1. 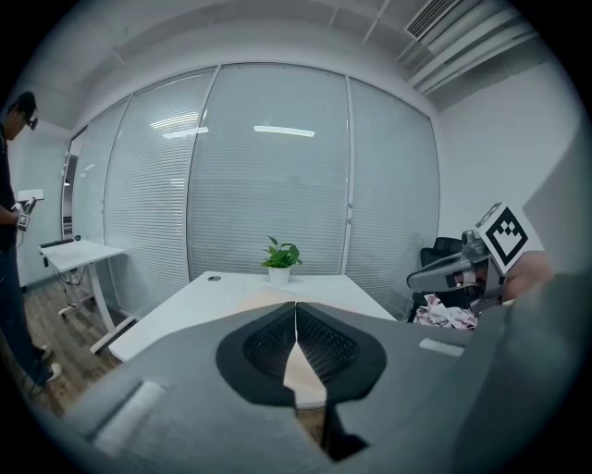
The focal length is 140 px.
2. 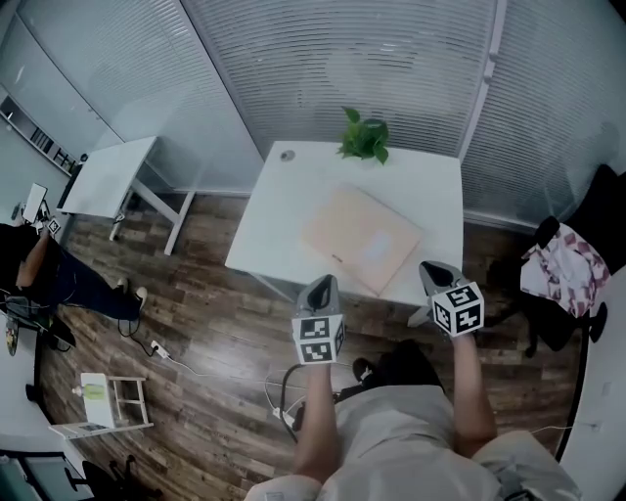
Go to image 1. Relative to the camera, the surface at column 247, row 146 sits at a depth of 0.78 m.
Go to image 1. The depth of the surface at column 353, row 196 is 0.91 m.
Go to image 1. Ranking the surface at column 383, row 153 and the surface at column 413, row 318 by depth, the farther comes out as the surface at column 383, row 153.
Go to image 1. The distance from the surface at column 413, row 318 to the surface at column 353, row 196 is 0.97 m.
